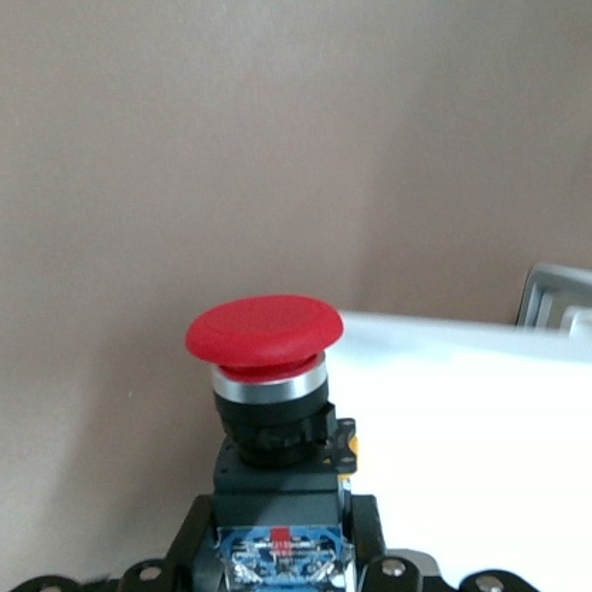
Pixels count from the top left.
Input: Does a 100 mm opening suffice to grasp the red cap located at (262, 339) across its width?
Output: Yes.
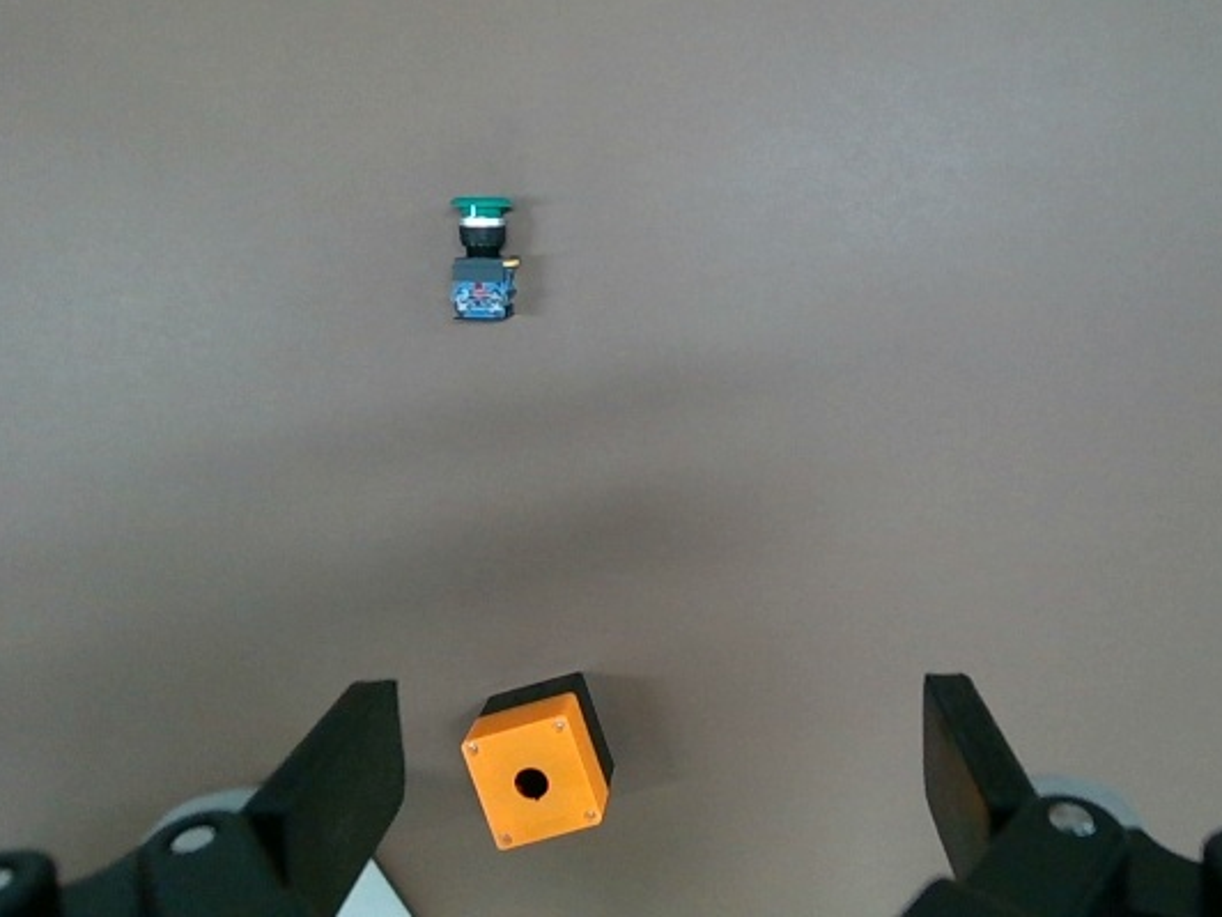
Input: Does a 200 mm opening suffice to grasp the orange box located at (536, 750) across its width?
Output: Yes.
